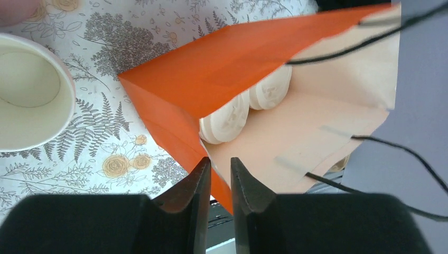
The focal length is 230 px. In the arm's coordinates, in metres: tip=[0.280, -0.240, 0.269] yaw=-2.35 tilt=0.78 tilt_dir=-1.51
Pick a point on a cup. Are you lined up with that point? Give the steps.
Cup: pixel (38, 98)
Where the gripper would land if lowered straight down: (175, 126)
Error right in the image: about -0.112 m
Error up in the image: about 0.016 m
Image right, in the arm's axes = (cos(yaw), sin(yaw)) = (cos(-2.35), sin(-2.35)) = (-0.703, -0.711)
Image up, in the arm's axes = (-sin(yaw), cos(yaw)) = (0.711, -0.703)
Move = error right * image right + error up * image up = -0.112 * (-0.703, -0.711) + 0.016 * (0.711, -0.703) = (0.090, 0.068) m
New position = tip + move = (0.280, -0.240) + (0.090, 0.068) = (0.370, -0.172) m
Length of the move = sqrt(0.090^2 + 0.068^2) = 0.113 m
Lined up (within 0.02 m)? 0.113 >= 0.02, so no
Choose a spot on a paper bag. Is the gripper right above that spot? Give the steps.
Paper bag: pixel (293, 141)
Where the gripper would land if lowered straight down: (175, 126)
Error right in the image: about 0.133 m
Error up in the image: about -0.034 m
Image right, in the arm's axes = (cos(yaw), sin(yaw)) = (cos(-2.35), sin(-2.35)) = (-0.703, -0.711)
Image up, in the arm's axes = (-sin(yaw), cos(yaw)) = (0.711, -0.703)
Move = error right * image right + error up * image up = 0.133 * (-0.703, -0.711) + (-0.034) * (0.711, -0.703) = (-0.118, -0.071) m
New position = tip + move = (0.280, -0.240) + (-0.118, -0.071) = (0.162, -0.311) m
Length of the move = sqrt((-0.118)^2 + (-0.071)^2) = 0.138 m
Lined up (within 0.02 m)? 0.138 >= 0.02, so no
